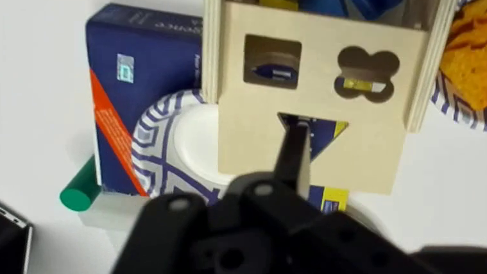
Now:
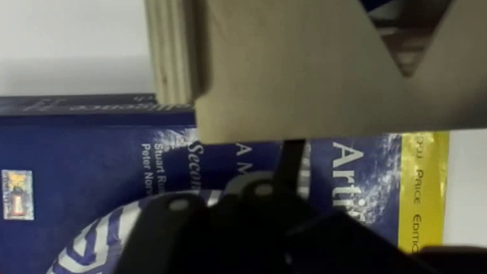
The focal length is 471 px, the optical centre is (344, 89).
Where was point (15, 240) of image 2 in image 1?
[122, 91]
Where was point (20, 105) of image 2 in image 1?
[126, 15]
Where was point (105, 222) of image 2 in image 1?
[174, 97]
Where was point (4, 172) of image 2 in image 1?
[118, 55]
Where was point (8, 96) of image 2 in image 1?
[117, 4]
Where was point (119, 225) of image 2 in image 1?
[181, 101]
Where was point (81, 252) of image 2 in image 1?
[161, 109]
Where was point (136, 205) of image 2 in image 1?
[190, 92]
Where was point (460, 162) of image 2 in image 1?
hidden
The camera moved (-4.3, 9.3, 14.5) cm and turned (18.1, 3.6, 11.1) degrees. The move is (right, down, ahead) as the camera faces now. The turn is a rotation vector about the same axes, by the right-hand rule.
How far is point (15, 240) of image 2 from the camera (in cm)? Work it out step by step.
Match in image 1: (122, 91)
Lens distortion: small
With the camera's turn undone = (122, 91) rotated by (-18.1, -3.6, -11.1) degrees = (88, 299)
Parallax in x = 88 − 15 = 73 px
Pixels from centre = 88 − 344 = -256 px
Depth = (focal length × move right − pixels from centre × move ahead) ÷ parallax = (471 × (-4.3) − (-256) × 14.5) ÷ 73 = (-2025.3 − (-3712)) ÷ 73 = 1686.7 ÷ 73 = 23.1 cm
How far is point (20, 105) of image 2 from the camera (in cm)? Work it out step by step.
Match in image 1: (126, 15)
Lens distortion: small
With the camera's turn undone = (126, 15) rotated by (-18.1, -3.6, -11.1) degrees = (89, 213)
Parallax in y = 213 − 105 = 108 px
Pixels from centre = 213 − 89 = 124 px
Depth = (focal length × move down − pixels from centre × move ahead) ÷ parallax = (471 × 9.3 − 124 × 14.5) ÷ 108 = (4380.3 − 1798) ÷ 108 = 2582.3 ÷ 108 = 23.9 cm
